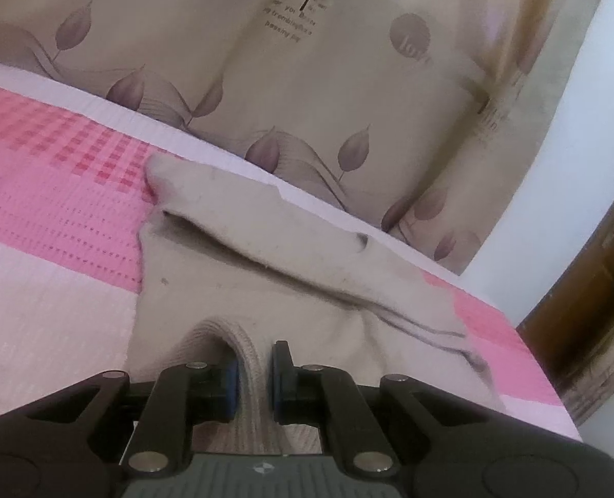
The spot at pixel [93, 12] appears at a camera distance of 442 millimetres.
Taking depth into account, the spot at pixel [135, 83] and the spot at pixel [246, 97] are 181 millimetres apart.
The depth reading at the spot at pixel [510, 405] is 482 millimetres.
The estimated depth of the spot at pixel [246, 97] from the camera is 568 millimetres.
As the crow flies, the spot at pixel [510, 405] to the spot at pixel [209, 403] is 552 millimetres.
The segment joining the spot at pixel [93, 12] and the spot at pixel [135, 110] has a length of 187 millimetres.
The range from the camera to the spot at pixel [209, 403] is 89 millimetres.
